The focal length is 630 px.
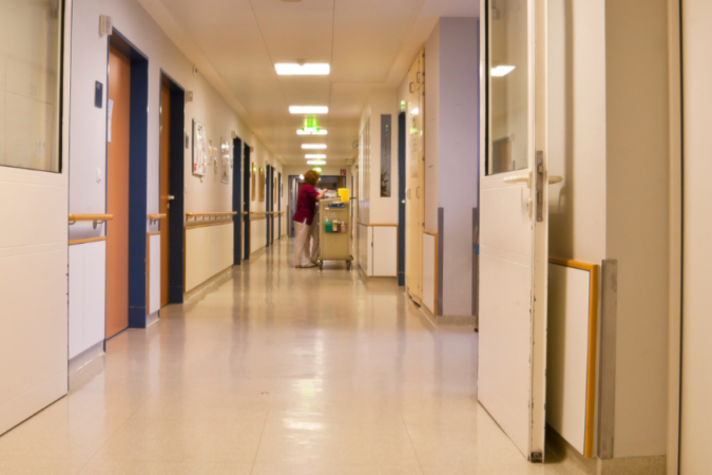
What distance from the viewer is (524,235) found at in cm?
272

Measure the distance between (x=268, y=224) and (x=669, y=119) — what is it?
16.9 metres

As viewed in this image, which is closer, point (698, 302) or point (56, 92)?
point (698, 302)

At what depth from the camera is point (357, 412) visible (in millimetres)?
3238

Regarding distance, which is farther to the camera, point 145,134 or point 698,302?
point 145,134

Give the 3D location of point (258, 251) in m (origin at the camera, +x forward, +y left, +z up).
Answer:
(15.56, 2.44, -0.35)

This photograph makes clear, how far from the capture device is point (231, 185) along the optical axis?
434 inches

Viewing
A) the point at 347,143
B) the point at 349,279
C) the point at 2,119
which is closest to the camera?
the point at 2,119

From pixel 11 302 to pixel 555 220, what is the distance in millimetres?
2497

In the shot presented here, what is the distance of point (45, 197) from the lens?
304 cm

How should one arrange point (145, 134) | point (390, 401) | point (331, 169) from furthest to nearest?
point (331, 169) > point (145, 134) > point (390, 401)

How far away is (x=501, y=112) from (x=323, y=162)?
20.3 metres

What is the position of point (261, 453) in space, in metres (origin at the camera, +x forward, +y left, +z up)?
(2.63, 0.40, -0.89)

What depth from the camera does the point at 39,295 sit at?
2997mm

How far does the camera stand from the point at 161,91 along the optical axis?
6308 millimetres

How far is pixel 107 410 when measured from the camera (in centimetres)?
314

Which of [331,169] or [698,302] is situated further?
[331,169]

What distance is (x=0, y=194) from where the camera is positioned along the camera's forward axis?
103 inches

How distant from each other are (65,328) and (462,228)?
357 cm

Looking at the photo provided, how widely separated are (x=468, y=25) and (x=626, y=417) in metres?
4.21

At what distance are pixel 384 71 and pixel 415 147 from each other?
144 cm

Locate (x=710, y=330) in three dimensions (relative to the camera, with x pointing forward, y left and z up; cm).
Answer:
(225, -118, -31)

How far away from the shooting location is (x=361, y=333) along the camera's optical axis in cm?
535
